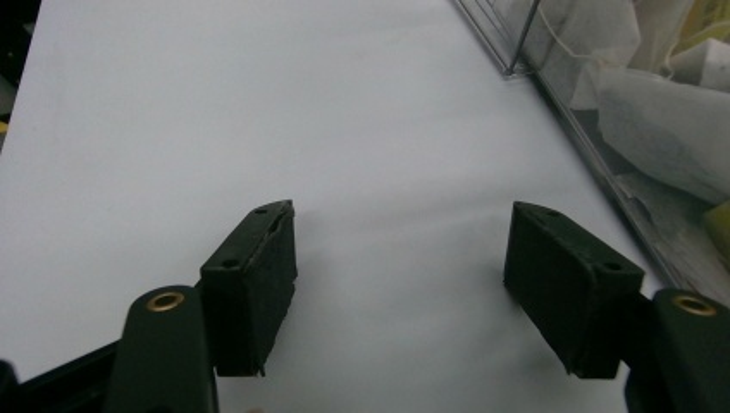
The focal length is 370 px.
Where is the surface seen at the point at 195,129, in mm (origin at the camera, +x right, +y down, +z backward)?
(-62, -28, -137)

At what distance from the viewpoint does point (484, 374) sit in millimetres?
94

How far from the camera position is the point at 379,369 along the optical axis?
0.10m

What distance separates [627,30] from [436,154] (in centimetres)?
6.2

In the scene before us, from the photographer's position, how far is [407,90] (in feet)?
0.47

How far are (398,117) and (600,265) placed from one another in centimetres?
9.0

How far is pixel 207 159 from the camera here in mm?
119

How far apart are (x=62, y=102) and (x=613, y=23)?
7.54 inches

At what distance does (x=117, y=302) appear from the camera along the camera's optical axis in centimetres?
9.8

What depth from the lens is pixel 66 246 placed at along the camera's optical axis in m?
0.12

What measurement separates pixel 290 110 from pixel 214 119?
0.03 meters

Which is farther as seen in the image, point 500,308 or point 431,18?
point 431,18

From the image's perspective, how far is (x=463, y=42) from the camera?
0.16m

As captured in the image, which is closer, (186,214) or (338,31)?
(186,214)

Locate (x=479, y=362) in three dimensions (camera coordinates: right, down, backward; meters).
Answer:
(0.030, 0.041, -0.097)

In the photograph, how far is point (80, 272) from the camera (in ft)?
0.37
